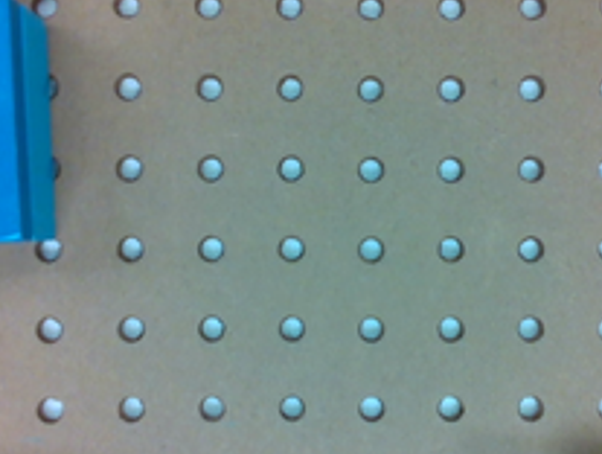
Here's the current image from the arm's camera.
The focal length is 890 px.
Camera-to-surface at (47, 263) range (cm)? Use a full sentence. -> The range from the camera to the surface at (47, 263) is 28.8 centimeters.
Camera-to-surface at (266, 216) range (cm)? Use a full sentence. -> The range from the camera to the surface at (266, 216) is 28.4 centimeters.
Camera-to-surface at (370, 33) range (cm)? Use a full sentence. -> The range from the camera to the surface at (370, 33) is 28.3 centimeters.
